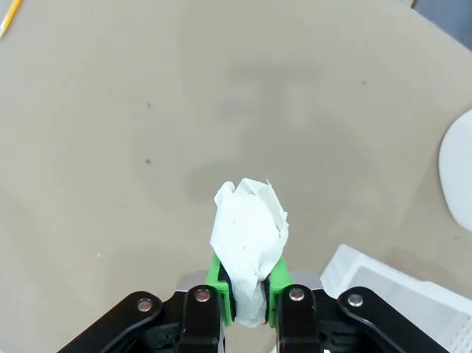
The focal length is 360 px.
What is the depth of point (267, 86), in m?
0.321
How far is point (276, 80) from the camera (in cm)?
32.0
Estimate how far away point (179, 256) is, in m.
0.332
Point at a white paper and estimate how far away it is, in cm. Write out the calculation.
Location: (250, 232)
Endpoints: (214, 249), (280, 255)
Size in pixels = √((280 - 214)² + (255 - 249)²) = 66 px
Real size ≈ 2.4 cm
Distance from the camera = focal length × real size / size in pixels = 360 × 2.4 / 66 = 13.1 cm
